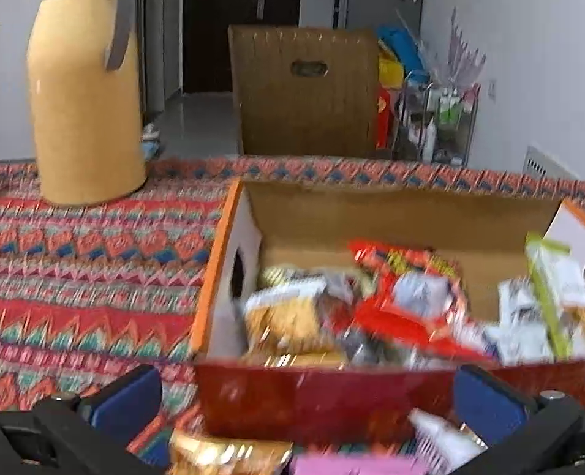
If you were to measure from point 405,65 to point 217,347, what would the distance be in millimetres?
2582

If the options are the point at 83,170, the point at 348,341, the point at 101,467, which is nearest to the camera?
the point at 101,467

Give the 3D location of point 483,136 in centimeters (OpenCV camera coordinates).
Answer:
(84.7, -46.0, 189.0)

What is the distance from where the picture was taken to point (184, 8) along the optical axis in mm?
4220

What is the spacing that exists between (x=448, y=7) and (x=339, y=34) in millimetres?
1533

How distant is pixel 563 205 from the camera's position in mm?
402

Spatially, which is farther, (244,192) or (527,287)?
(244,192)

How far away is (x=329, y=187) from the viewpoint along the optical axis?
1.330 ft

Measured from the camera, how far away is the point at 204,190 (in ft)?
1.788

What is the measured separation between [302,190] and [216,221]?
11.6cm

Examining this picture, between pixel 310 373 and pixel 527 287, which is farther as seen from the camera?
pixel 527 287

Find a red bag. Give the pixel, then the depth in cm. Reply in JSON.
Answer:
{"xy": [408, 288], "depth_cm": 29.7}

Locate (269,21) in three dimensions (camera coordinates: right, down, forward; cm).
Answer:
(-25.2, -222.3, 434.5)

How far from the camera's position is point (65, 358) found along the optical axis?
28.6 centimetres

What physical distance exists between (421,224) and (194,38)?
4.596m

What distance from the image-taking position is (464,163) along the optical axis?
2.079 m

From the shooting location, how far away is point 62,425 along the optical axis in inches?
3.10

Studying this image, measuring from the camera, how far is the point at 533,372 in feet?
0.675

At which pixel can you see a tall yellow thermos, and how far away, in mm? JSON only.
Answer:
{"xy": [86, 74], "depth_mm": 435}

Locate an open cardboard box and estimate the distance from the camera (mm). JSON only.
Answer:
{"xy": [322, 389], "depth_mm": 209}
